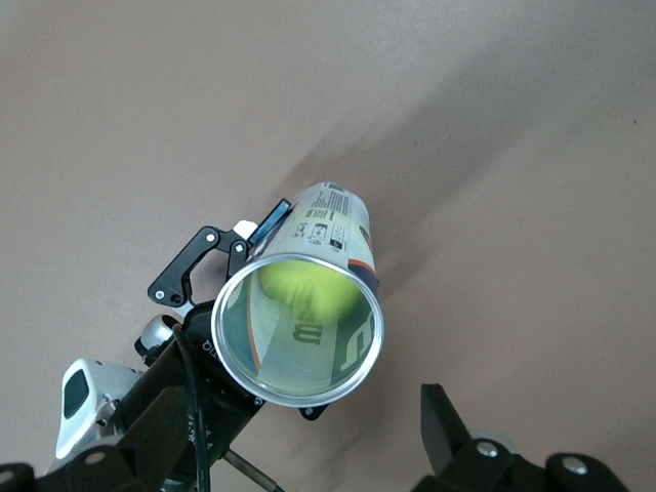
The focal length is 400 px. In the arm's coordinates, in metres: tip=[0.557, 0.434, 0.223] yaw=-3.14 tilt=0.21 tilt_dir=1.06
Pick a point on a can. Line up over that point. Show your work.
Can: at (299, 327)
Where the gripper would land: (316, 341)
Offset right in the image ≈ -0.010 m
Offset up in the image ≈ 0.002 m
Image right, in the arm's axes = (cos(yaw), sin(yaw)) = (cos(-3.14), sin(-3.14)) = (-1.000, -0.002)
Image up, in the arm's axes = (-sin(yaw), cos(yaw)) = (0.002, -1.000)
Move = offset right × image right + offset up × image up = -0.010 × (-1.000, -0.002) + 0.002 × (0.002, -1.000) = (0.010, -0.002) m
Target = tip + move = (0.557, 0.434) + (0.010, -0.002) = (0.567, 0.432) m
Length of the move = √(0.010² + (-0.002)²) = 0.010 m
Already lined up (within 0.02 m)? 0.010 < 0.02, so yes
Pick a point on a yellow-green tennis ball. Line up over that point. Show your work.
Yellow-green tennis ball: at (309, 287)
Where the gripper would land: (316, 341)
Offset right in the image ≈ -0.007 m
Offset up in the image ≈ 0.020 m
Image right, in the arm's axes = (cos(yaw), sin(yaw)) = (cos(-3.14), sin(-3.14)) = (-1.000, -0.002)
Image up, in the arm's axes = (-sin(yaw), cos(yaw)) = (0.002, -1.000)
Move = offset right × image right + offset up × image up = -0.007 × (-1.000, -0.002) + 0.020 × (0.002, -1.000) = (0.007, -0.020) m
Target = tip + move = (0.557, 0.434) + (0.007, -0.020) = (0.564, 0.414) m
Length of the move = √(0.007² + (-0.020)²) = 0.021 m
Already lined up (within 0.02 m)? 0.021 ≥ 0.02, so no
